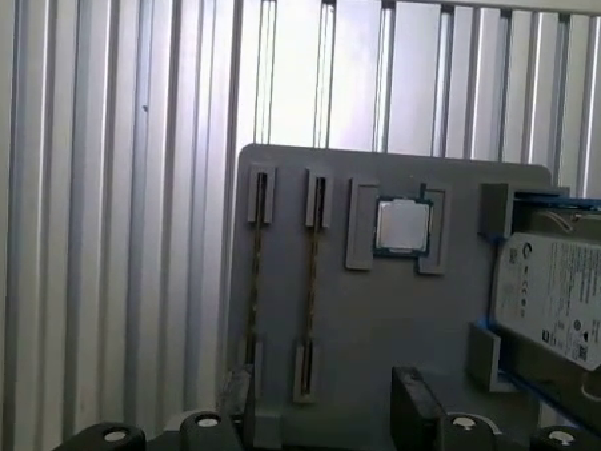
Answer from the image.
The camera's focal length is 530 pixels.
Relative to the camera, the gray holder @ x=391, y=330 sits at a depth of 349 millimetres.
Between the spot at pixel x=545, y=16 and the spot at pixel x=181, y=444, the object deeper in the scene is the spot at pixel x=545, y=16.
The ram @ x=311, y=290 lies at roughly 340 millimetres from the camera.
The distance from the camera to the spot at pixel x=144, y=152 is 341 millimetres.
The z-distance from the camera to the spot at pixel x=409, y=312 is 349 millimetres.
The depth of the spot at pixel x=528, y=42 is 350 millimetres.
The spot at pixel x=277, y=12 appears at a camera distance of 340 millimetres.
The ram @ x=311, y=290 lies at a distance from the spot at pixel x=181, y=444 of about 237 millimetres.
